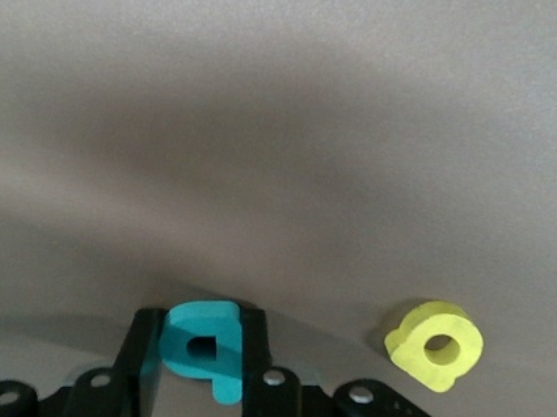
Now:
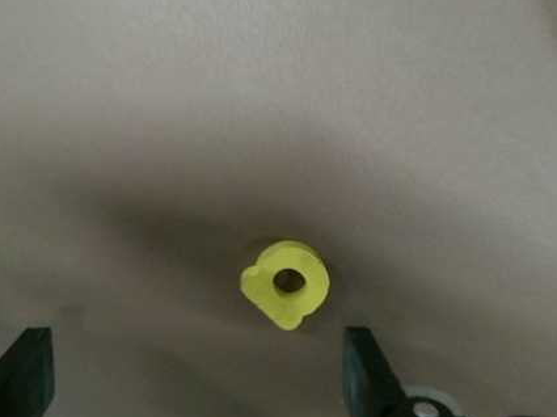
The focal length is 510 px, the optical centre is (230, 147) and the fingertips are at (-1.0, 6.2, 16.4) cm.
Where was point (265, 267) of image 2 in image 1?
[415, 335]
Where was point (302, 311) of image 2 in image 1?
[454, 373]
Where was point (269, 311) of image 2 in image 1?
[420, 376]
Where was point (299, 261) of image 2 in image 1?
[451, 326]
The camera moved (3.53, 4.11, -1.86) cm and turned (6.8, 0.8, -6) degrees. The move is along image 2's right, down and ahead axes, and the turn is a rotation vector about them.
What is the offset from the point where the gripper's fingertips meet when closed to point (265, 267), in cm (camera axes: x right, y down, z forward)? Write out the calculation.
In image 1: (415, 335)
Lens distortion: small
Corrected for the turn = (415, 335) rotated by (-6.8, -0.8, 6) degrees = (392, 425)
Parallax in y = 425 - 267 = 158 px
Pixels from centre = 425 - 147 = 278 px
Depth = (focal length × move down - pixels from centre × move ahead) / parallax = (510 × 4.11 - 278 × (-1.86)) / 158 = (2096.1 - (-517.08)) / 158 = 2613.18 / 158 = 16.5 cm
Right of the camera = (x - centre x) × depth / focal length = (265 - 230) × 16.5 / 510 = 1.1 cm
Down from the camera = (y - centre y) × depth / focal length = (267 - 147) × 16.5 / 510 = 3.9 cm
Offset = (right, down, depth) - fingertips = (1.1, 3.9, 16.5) - (-1.0, 6.2, 16.4) = (2.1, -2.3, 0.1) cm
Is that point where the fingertips would close? no
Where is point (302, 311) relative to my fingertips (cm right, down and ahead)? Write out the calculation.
In image 1: (454, 373)
Lens distortion: small
Corrected for the turn = (454, 373) rotated by (-6.8, -0.8, 6) degrees = (430, 472)
Parallax in y = 472 - 311 = 161 px
Pixels from centre = 472 - 147 = 325 px
Depth = (focal length × move down - pixels from centre × move ahead) / parallax = (510 × 4.11 - 325 × (-1.86)) / 161 = (2096.1 - (-604.5)) / 161 = 2700.6 / 161 = 16.8 cm
Right of the camera = (x - centre x) × depth / focal length = (302 - 230) × 16.8 / 510 = 2.4 cm
Down from the camera = (y - centre y) × depth / focal length = (311 - 147) × 16.8 / 510 = 5.4 cm
Offset = (right, down, depth) - fingertips = (2.4, 5.4, 16.8) - (-1.0, 6.2, 16.4) = (3.4, -0.8, 0.4) cm
Is that point where the fingertips would close? maybe
